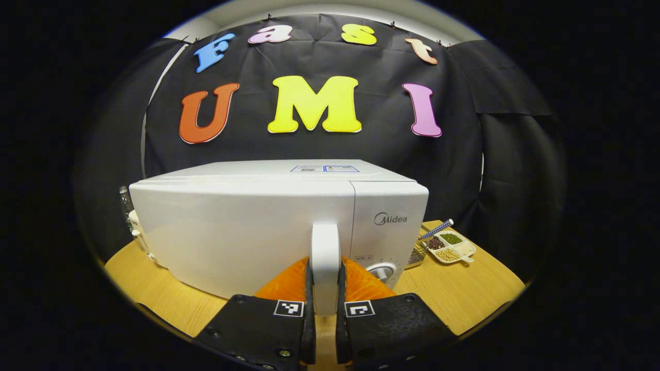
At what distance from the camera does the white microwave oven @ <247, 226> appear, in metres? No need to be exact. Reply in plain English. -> Looking through the camera, the white microwave oven @ <247, 226> is about 0.13 m away.
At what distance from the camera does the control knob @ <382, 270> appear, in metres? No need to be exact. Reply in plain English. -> Looking through the camera, the control knob @ <382, 270> is about 0.14 m away.
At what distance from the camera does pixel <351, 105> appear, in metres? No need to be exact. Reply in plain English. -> Looking through the camera, pixel <351, 105> is about 0.55 m away.
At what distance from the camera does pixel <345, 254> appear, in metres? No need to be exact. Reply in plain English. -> Looking through the camera, pixel <345, 254> is about 0.14 m away.
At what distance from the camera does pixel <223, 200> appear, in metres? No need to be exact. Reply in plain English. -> Looking through the camera, pixel <223, 200> is about 0.12 m away.
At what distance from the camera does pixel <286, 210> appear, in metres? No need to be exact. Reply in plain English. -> Looking through the camera, pixel <286, 210> is about 0.13 m away.
